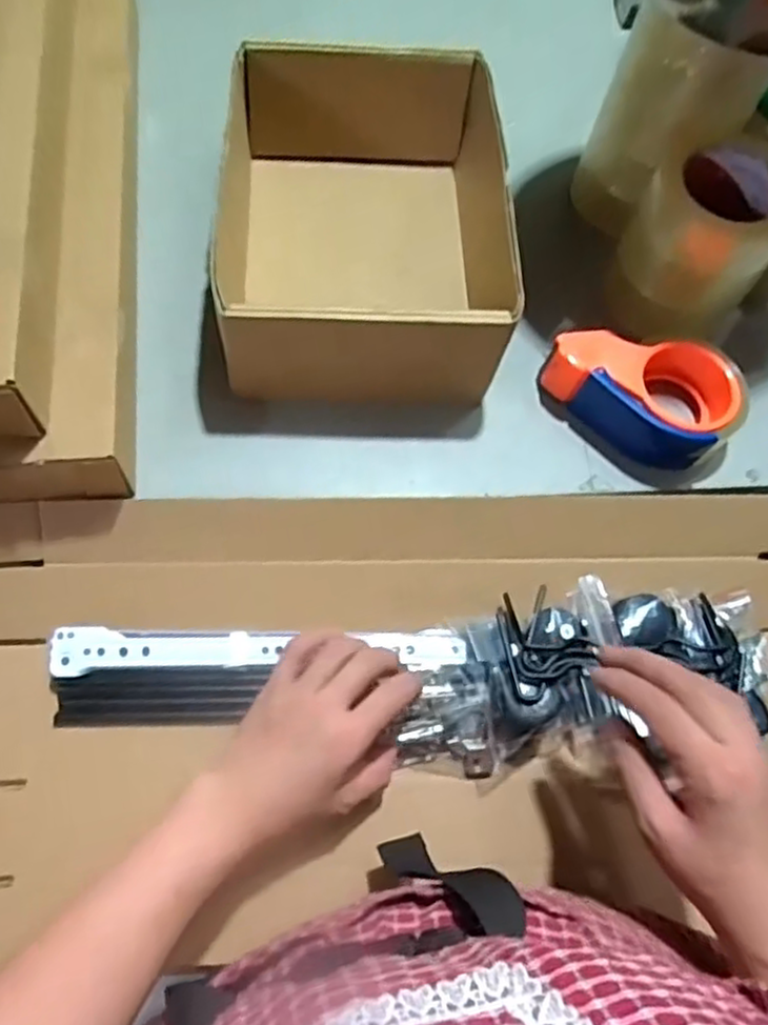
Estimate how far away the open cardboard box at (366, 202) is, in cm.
61.6
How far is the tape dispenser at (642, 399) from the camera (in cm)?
58.4
